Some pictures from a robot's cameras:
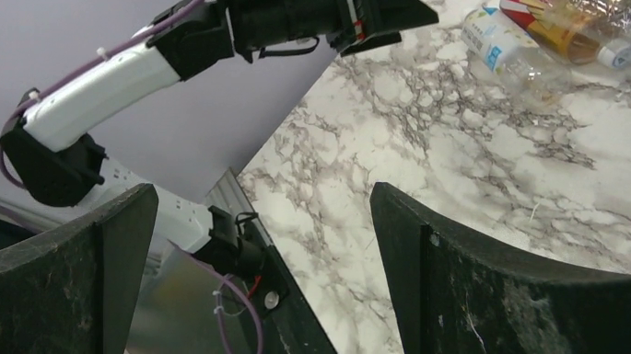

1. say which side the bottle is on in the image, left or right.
right
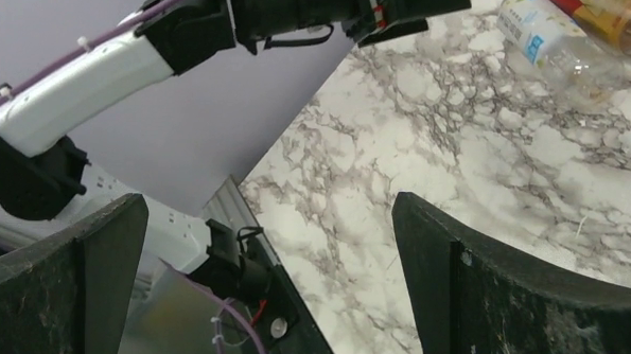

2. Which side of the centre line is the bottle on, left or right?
right
